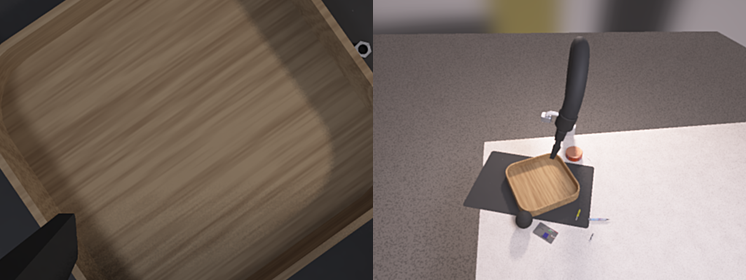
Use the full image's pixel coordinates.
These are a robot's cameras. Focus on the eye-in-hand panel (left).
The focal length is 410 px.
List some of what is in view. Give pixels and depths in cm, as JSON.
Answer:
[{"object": "tray", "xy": [193, 128], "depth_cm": 35.1}, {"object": "nut", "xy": [366, 48], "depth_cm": 34.7}]

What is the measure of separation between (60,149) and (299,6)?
0.770 ft

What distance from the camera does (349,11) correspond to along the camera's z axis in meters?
0.352

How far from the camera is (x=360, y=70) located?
1.029 ft

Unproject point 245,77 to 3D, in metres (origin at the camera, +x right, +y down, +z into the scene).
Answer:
(0.051, -0.053, 0.351)

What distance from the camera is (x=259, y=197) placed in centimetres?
34.9

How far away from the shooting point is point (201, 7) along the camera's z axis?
352 mm

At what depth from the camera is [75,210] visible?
1.160ft

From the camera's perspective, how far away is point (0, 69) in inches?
13.28

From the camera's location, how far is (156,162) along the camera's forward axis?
1.155ft

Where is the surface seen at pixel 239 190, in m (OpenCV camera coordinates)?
(0.045, 0.043, 0.350)

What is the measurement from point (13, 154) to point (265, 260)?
22.5cm

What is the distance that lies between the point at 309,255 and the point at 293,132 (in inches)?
3.96

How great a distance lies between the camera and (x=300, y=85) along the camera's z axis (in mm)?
349
